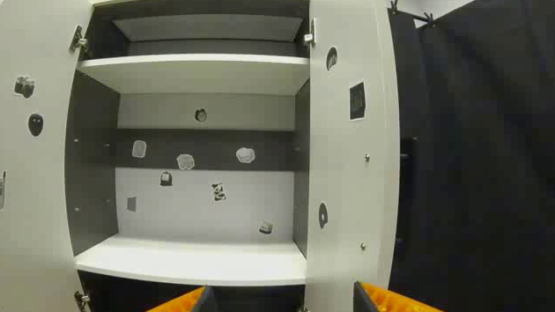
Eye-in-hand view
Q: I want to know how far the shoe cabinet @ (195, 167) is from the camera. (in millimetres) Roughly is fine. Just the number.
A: 765
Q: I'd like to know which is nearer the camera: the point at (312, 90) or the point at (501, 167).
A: point at (312, 90)
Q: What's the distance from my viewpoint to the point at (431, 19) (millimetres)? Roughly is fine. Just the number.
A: 1097
